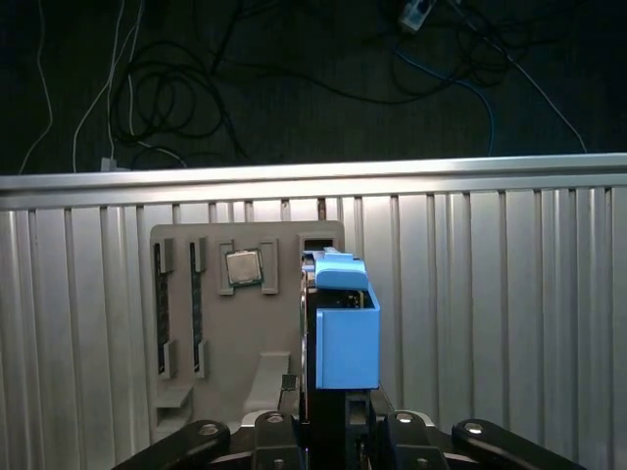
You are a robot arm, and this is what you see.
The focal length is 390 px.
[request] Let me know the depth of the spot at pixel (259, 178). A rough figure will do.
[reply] 42 cm
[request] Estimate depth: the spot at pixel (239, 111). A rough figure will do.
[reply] 124 cm
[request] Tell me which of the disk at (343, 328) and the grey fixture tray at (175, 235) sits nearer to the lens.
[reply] the disk
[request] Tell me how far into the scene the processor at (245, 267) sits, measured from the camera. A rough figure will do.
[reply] 41 cm
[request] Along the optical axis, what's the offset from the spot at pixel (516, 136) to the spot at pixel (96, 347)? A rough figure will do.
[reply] -83 cm
